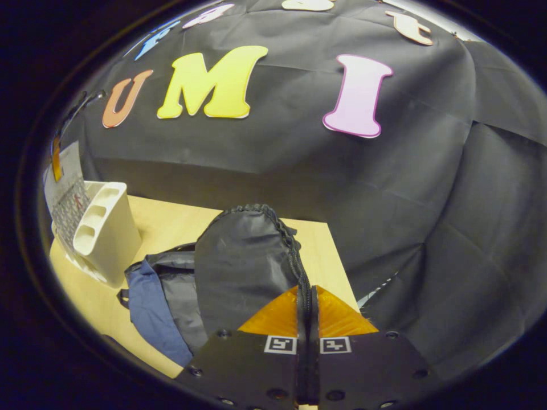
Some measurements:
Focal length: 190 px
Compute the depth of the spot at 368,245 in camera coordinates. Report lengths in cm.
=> About 67 centimeters.
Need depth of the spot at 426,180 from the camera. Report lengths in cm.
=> It's about 49 centimeters away.
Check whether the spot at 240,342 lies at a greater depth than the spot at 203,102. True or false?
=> False.
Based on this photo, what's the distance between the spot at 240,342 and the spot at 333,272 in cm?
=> Estimated: 48 centimeters.
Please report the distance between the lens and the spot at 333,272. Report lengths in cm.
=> Maybe 48 centimeters.
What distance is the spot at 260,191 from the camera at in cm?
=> The spot at 260,191 sits about 63 centimeters away.
